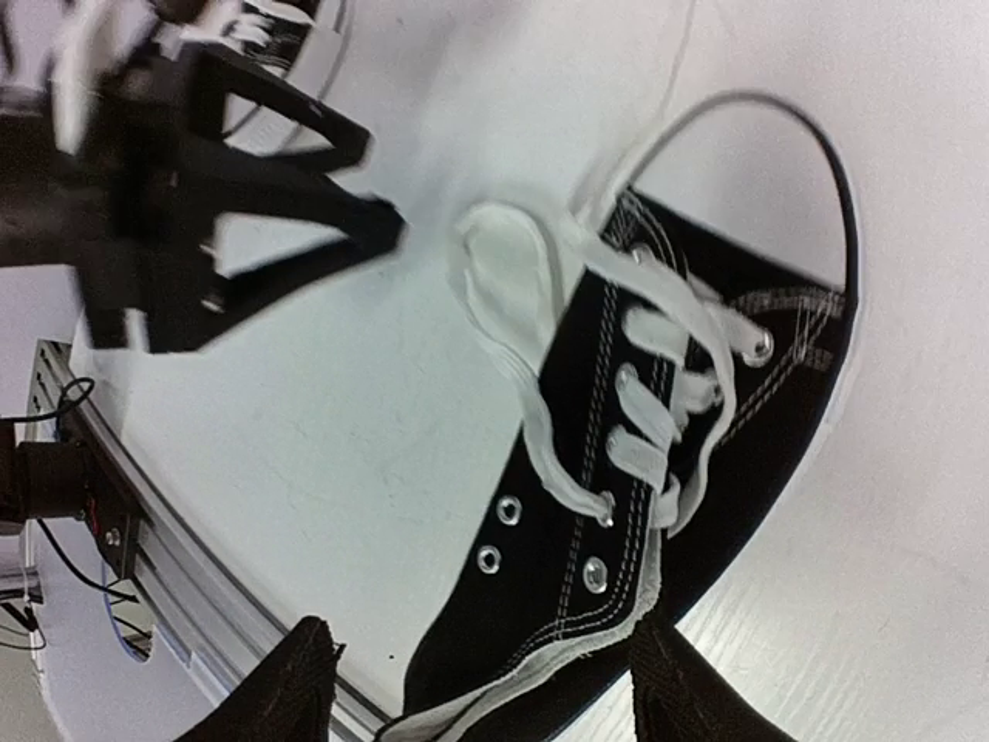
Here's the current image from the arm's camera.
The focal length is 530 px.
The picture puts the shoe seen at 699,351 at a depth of 12.8 cm.
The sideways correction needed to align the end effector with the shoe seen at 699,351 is 5.3 cm to the right.
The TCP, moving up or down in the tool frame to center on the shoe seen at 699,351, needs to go 3.5 cm up.
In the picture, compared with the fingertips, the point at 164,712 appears lower.
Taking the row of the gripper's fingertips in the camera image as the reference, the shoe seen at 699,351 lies above it.
